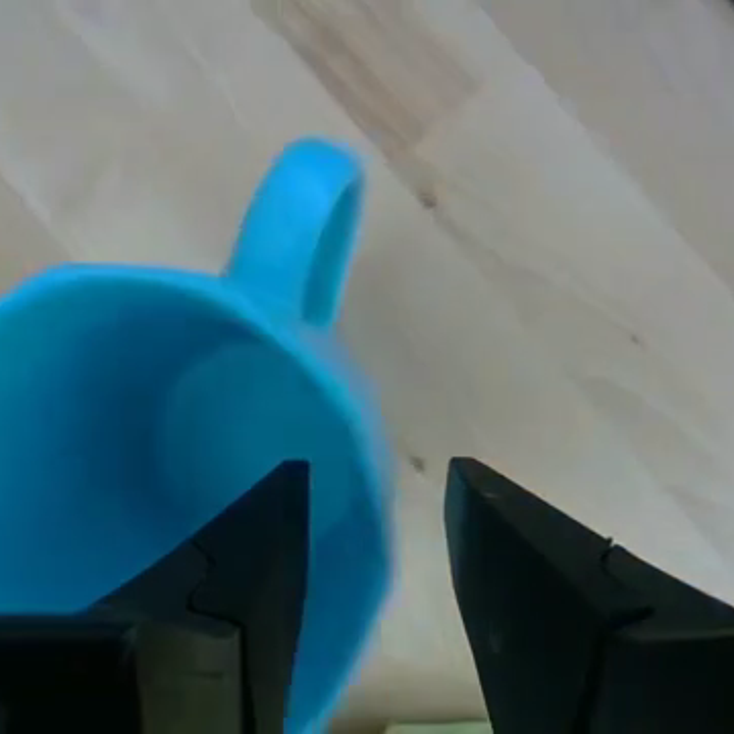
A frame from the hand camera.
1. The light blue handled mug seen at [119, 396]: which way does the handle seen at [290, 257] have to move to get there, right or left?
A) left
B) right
A) left
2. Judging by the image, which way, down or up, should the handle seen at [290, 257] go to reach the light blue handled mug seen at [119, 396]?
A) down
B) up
A) down
